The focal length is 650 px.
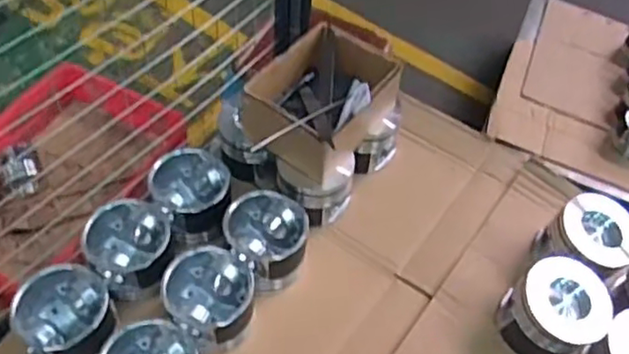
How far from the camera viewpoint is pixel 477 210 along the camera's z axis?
1.021 metres

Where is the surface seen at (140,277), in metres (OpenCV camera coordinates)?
(-0.224, 0.130, 0.832)

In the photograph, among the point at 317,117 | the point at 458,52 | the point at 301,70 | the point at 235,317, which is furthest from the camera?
the point at 458,52

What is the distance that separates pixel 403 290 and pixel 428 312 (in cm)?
4.8

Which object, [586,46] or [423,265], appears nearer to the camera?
[423,265]

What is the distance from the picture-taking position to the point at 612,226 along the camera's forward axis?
918 millimetres

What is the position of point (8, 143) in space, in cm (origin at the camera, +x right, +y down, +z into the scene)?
(-77.0, -8.3, 162.6)

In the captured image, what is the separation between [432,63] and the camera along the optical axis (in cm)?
191.1

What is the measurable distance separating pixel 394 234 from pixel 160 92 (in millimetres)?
1242

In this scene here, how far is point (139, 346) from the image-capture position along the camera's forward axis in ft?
2.593

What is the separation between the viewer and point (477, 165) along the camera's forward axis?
3.539 ft

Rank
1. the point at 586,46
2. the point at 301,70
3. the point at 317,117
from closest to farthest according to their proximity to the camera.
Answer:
the point at 317,117 → the point at 301,70 → the point at 586,46

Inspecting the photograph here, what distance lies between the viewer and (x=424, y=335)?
0.877 m

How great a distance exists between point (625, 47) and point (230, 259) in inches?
63.65

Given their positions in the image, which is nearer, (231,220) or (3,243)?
(231,220)

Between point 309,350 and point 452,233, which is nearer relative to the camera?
point 309,350

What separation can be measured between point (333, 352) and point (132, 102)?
131.6 centimetres

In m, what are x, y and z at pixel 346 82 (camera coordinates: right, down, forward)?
(0.049, -0.145, 0.989)

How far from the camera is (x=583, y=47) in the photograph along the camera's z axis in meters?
2.049

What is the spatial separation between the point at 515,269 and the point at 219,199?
1.441ft

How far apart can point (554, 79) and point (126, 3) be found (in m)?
1.319

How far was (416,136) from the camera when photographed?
110.1cm

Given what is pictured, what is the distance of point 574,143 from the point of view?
176.0 centimetres
